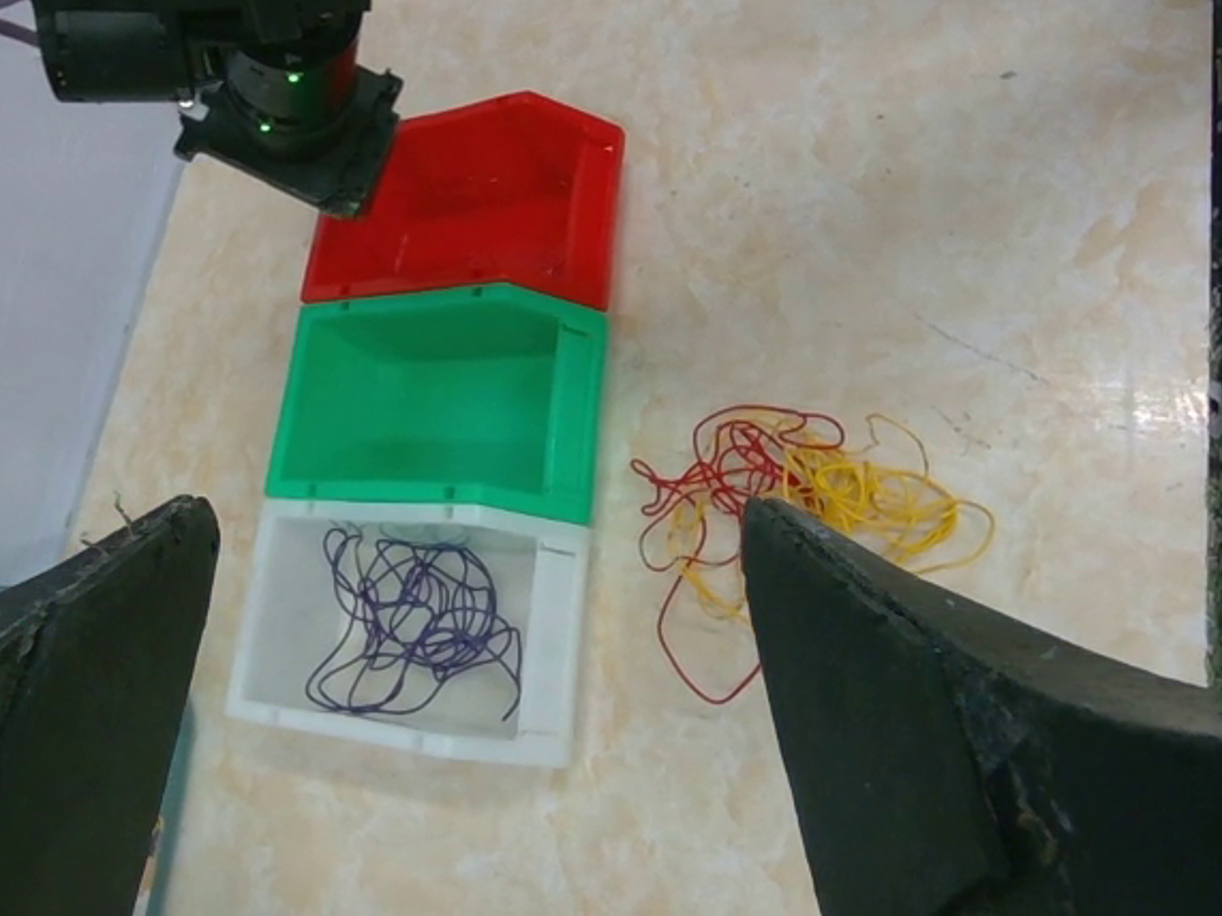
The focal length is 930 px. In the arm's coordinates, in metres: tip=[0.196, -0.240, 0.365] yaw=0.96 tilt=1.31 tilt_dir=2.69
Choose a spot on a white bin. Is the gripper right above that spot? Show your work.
White bin: at (409, 730)
Where the gripper would land: (860, 695)
Offset right in the image ~ -0.194 m
Offset up in the image ~ -0.015 m
Image right, in the arm's axes = (cos(yaw), sin(yaw)) = (cos(0.96), sin(0.96)) = (0.574, 0.819)
Image up, in the arm's axes = (-sin(yaw), cos(yaw)) = (-0.819, 0.574)
Move = offset right * image right + offset up * image up = -0.194 * (0.574, 0.819) + (-0.015) * (-0.819, 0.574) = (-0.099, -0.167) m
New position = tip + move = (0.196, -0.240) + (-0.099, -0.167) = (0.097, -0.407) m
Distance to move = sqrt((-0.099)**2 + (-0.167)**2) = 0.194 m
Lined up (within 0.02 m)? 0.194 >= 0.02, so no
